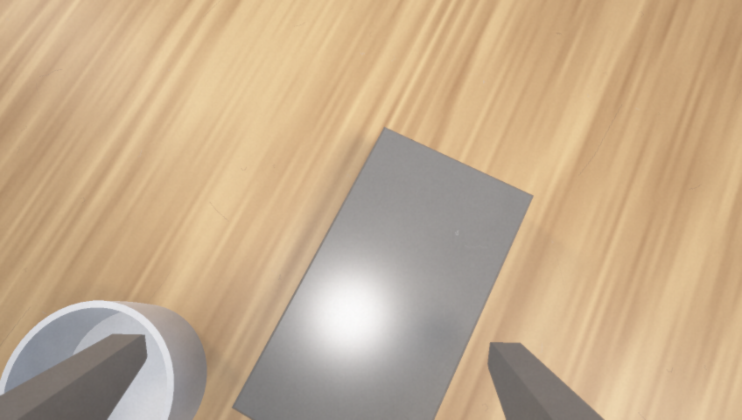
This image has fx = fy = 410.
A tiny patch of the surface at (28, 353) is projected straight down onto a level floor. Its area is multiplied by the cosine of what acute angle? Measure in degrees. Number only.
90
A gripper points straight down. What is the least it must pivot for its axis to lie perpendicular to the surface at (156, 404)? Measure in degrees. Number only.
0
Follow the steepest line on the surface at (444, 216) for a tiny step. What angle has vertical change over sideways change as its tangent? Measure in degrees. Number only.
0
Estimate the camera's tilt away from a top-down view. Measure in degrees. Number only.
13
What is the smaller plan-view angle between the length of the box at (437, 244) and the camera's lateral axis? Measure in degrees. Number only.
63
